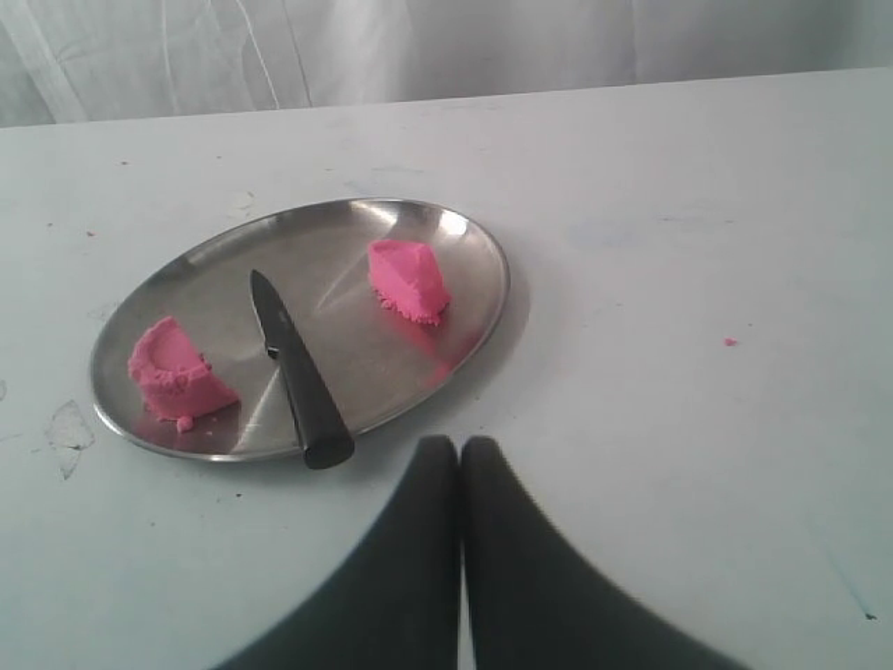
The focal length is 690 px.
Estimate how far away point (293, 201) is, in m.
0.60
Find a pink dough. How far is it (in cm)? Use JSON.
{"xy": [405, 272], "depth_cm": 42.3}
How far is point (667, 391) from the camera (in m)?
0.34
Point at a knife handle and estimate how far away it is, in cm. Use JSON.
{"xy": [327, 440], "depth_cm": 31.7}
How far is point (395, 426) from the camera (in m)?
0.36
